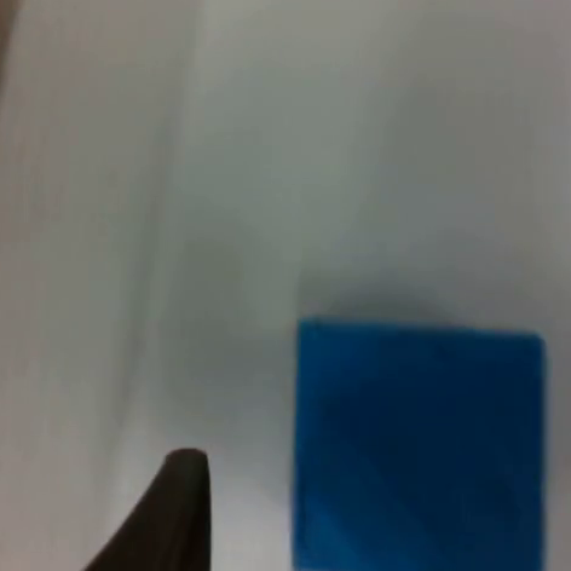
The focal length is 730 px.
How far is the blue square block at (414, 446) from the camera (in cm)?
14.1
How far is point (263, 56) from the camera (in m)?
0.210
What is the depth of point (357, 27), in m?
0.209
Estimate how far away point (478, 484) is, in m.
0.145
